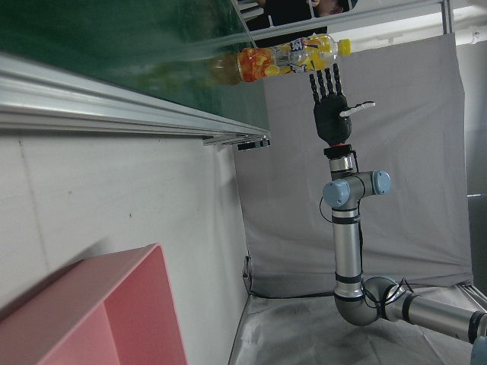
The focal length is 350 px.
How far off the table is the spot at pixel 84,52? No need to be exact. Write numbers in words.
Zero centimetres.
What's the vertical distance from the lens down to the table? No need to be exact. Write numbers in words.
Eleven centimetres.
